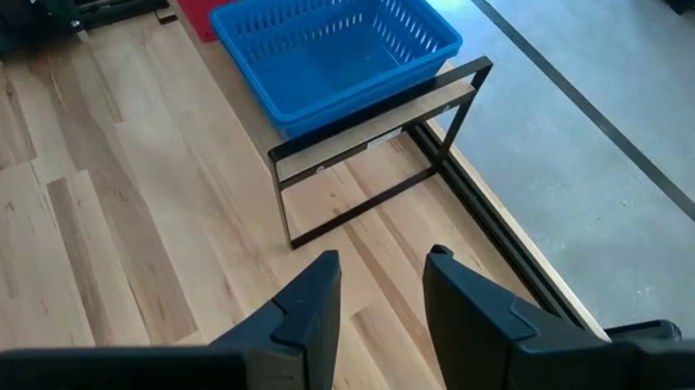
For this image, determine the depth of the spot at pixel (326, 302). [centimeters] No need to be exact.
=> 7
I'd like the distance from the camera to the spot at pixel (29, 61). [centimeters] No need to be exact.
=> 51
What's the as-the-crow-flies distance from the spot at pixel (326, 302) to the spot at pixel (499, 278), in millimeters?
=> 400
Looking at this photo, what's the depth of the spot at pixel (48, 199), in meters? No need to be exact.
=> 0.43
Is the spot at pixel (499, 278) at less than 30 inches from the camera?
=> yep
